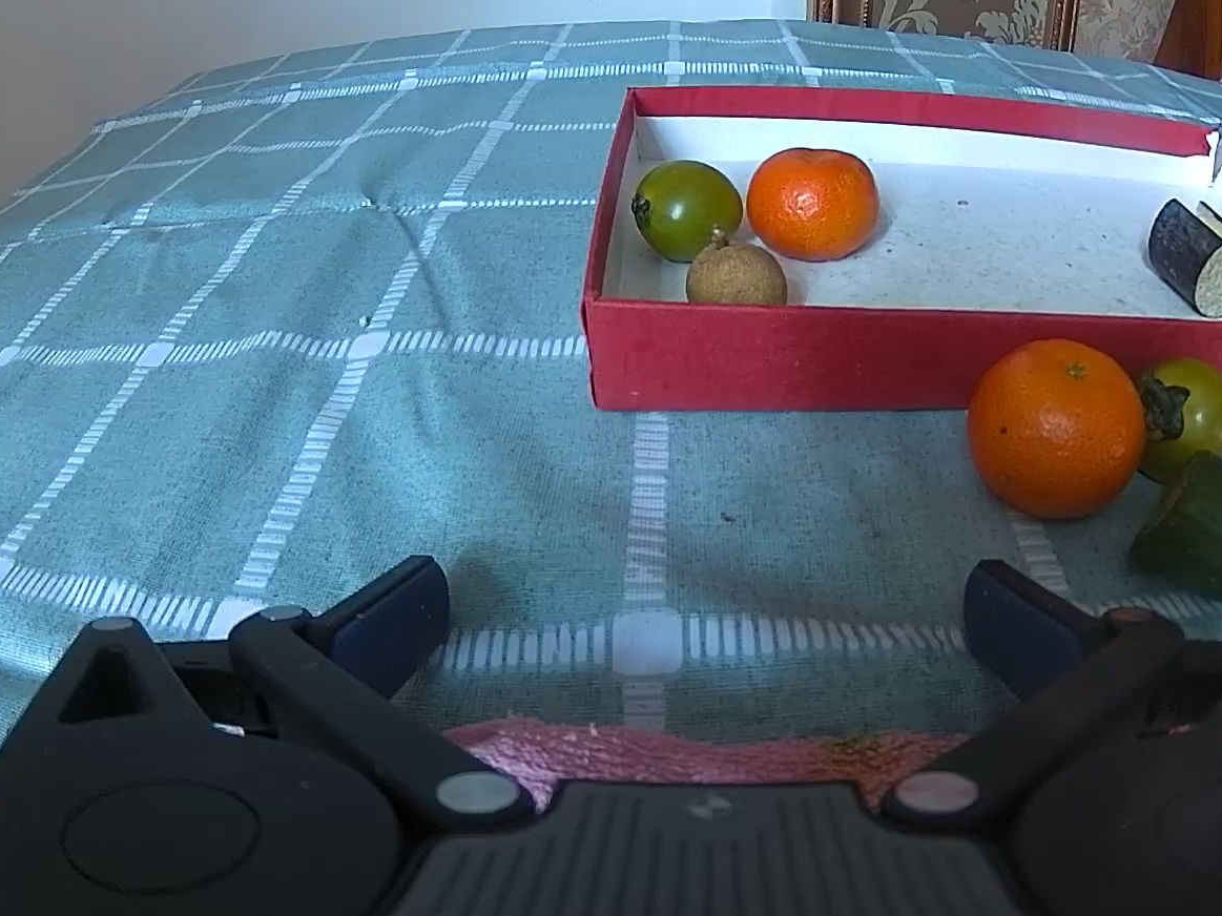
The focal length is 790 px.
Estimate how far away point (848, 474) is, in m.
0.187
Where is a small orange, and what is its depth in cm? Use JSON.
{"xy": [1053, 412], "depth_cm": 16.0}
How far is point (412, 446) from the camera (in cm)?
19.1
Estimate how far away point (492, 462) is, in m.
0.186
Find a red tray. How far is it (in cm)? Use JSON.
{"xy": [1018, 213], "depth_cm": 30.7}
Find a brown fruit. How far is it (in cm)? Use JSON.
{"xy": [726, 274], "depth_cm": 21.5}
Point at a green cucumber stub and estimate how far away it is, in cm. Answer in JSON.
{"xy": [1216, 536], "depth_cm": 14.0}
